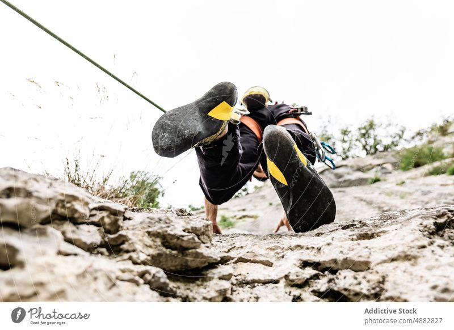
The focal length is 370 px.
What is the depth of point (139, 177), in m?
0.96
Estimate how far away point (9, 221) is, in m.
0.53
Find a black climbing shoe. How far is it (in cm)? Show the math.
Position in the image: (296, 181)
Edge pixels: (268, 126), (319, 225)
Apparent size = √((319 − 268)² + (225 − 126)²) = 111 px
Real size ≈ 28.3 cm
Distance from the camera = focal length × real size ÷ apparent size = 370 × 28.3 ÷ 111 = 94.3 cm
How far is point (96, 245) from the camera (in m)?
0.60
